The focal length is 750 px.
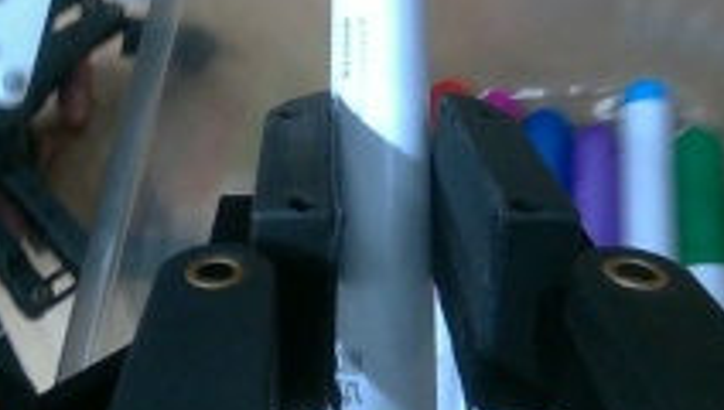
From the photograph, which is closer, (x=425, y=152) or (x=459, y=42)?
(x=425, y=152)

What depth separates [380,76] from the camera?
0.101m

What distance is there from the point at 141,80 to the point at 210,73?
26mm

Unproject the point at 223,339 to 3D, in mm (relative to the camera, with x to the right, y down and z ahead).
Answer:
(-12, 11, 64)

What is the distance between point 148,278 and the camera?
0.576 feet

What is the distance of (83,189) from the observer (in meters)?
0.335

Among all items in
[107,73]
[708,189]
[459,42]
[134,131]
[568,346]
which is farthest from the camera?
[107,73]

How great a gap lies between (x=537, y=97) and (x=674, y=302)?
0.225 meters

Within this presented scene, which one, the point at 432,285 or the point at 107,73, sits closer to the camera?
the point at 432,285

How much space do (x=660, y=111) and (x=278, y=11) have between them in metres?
0.131

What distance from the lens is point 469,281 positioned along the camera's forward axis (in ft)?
0.275

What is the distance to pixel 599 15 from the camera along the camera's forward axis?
0.262 m

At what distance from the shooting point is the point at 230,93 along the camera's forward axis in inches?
8.37

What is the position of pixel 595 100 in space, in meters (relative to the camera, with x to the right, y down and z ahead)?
(0.086, -0.039, 0.279)

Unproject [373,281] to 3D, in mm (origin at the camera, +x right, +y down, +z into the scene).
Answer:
(1, 9, 94)

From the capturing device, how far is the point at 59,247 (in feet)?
0.867

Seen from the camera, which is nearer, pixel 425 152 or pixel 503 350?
pixel 503 350

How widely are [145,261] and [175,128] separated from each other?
34 mm

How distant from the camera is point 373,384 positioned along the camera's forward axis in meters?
0.092

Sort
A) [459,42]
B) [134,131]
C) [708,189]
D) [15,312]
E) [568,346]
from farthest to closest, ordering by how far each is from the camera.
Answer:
[15,312] → [459,42] → [708,189] → [134,131] → [568,346]

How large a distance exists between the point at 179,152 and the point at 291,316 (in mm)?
116

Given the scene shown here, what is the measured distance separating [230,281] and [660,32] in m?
0.231

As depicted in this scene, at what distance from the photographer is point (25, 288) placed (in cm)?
25.9
